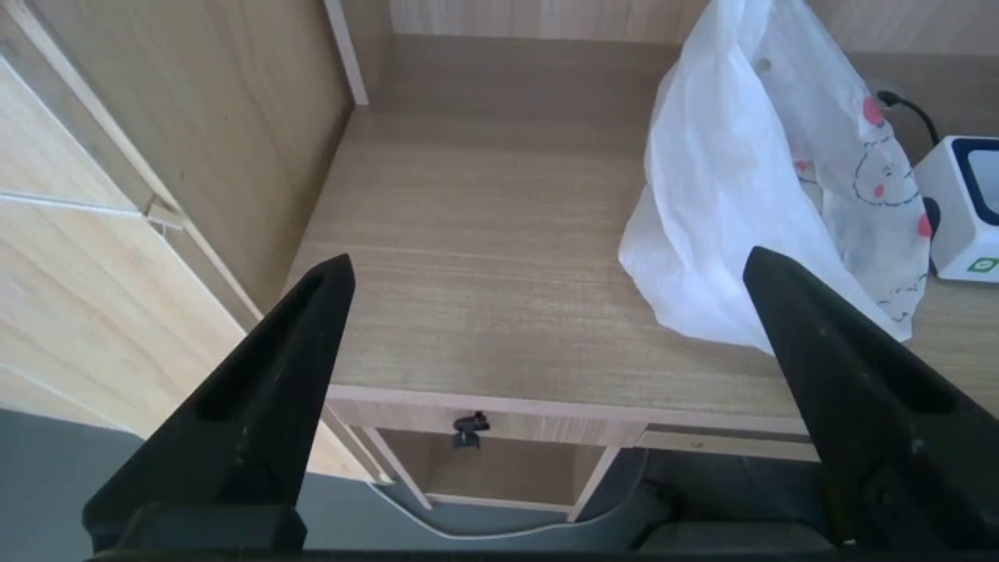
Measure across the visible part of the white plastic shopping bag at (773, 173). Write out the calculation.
True size ~ 23.1 cm
Edge pixels: (646, 148), (922, 203)
Size in the image = sqrt((922 - 646)**2 + (203 - 148)**2) = 281 px
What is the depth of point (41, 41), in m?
0.25
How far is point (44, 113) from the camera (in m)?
0.27
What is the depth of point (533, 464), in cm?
93.4
